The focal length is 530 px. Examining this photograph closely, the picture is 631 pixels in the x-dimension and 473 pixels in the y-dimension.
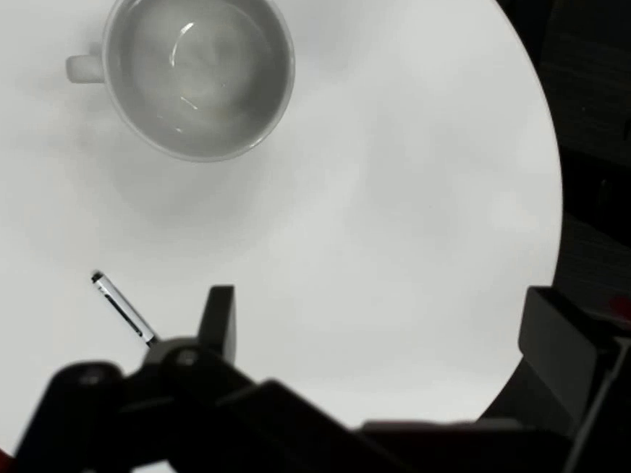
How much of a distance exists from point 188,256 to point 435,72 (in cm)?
25.0

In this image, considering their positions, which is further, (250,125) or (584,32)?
(584,32)

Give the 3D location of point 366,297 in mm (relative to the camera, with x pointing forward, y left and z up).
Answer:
(477, -45, -55)

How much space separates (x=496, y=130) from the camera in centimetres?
43.4

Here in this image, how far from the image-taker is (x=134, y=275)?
459 mm

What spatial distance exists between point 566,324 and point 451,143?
31.6cm

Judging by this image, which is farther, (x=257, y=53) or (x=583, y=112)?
(x=583, y=112)

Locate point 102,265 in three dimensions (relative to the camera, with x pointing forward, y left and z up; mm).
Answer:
(454, 187, -25)

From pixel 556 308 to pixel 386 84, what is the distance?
30.6 centimetres

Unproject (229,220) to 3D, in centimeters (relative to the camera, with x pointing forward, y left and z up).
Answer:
(44.7, 7.4, 1.3)

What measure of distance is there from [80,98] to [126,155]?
0.056m

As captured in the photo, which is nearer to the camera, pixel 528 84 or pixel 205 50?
pixel 205 50

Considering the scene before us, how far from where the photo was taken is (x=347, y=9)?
1.307 ft

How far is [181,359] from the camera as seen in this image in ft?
0.367

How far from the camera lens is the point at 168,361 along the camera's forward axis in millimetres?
111

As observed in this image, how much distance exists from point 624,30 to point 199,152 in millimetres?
1032

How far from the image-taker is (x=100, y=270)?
0.456 m

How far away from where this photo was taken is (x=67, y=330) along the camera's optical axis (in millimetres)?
472

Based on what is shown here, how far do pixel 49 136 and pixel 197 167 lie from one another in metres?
0.121

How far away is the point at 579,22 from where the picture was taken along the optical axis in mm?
1057

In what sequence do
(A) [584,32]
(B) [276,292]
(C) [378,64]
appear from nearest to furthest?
(C) [378,64] < (B) [276,292] < (A) [584,32]

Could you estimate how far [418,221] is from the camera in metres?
0.456

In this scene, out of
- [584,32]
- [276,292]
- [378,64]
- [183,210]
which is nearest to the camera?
[378,64]
